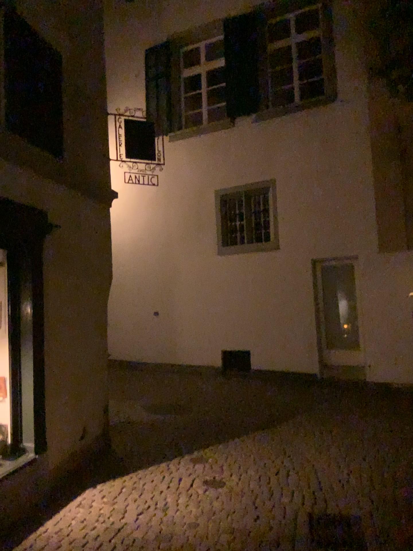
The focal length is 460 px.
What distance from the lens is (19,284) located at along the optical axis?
3812 mm

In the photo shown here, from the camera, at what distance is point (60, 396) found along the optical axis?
4188 millimetres

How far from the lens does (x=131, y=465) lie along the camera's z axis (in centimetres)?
452

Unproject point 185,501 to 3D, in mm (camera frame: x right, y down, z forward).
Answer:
(-168, 1892, 3725)

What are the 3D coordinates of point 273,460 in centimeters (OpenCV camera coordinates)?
(67, 189, 451)

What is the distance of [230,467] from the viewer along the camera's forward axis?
4387mm

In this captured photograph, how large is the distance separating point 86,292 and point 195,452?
2.03m

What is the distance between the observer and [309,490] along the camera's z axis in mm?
3900

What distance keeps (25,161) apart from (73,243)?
1.01 meters

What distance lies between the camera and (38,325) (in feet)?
12.8

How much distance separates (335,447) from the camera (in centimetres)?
480

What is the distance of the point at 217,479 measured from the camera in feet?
13.5

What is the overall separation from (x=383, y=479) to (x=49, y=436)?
297 centimetres

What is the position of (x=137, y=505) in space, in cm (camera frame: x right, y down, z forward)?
(-55, 190, 367)

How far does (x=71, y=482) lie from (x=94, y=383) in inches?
42.4

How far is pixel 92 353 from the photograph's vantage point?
4895mm
